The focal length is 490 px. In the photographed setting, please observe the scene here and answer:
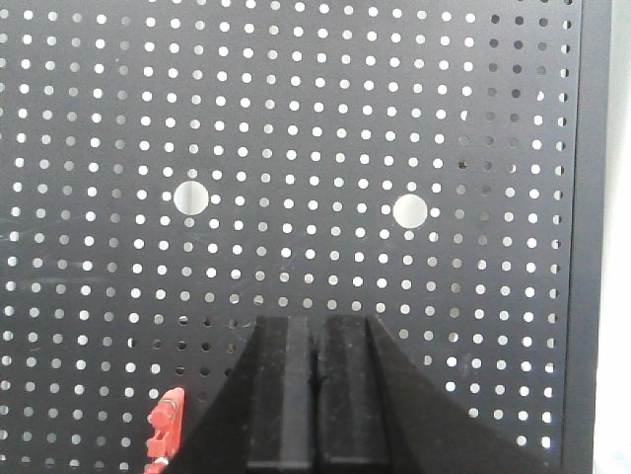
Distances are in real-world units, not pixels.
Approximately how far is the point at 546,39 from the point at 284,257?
229 millimetres

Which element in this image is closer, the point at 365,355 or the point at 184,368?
the point at 365,355

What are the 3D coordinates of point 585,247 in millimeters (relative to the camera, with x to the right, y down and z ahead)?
(180, 17, 328)

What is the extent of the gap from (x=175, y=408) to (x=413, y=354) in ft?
0.500

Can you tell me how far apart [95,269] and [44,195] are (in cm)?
5.7

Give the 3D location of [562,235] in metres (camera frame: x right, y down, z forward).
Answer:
(0.165, 0.010, 0.327)

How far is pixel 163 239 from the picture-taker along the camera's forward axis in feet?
1.043

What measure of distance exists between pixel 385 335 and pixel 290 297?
0.706 ft

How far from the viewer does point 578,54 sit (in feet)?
1.093

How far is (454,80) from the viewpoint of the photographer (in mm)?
326

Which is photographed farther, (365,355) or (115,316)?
(115,316)

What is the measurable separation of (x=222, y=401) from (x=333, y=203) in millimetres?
241

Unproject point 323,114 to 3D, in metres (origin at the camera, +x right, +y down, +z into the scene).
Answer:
(0.006, -0.070, 0.321)

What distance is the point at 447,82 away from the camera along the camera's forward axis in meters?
0.326

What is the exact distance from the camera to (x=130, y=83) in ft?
1.043

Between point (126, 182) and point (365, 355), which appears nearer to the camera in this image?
point (365, 355)

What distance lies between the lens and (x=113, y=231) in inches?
12.48

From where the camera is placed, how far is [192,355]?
31.8 cm

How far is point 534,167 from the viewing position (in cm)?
32.8

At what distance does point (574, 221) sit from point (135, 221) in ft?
0.950

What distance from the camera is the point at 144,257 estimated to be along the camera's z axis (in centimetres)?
31.7
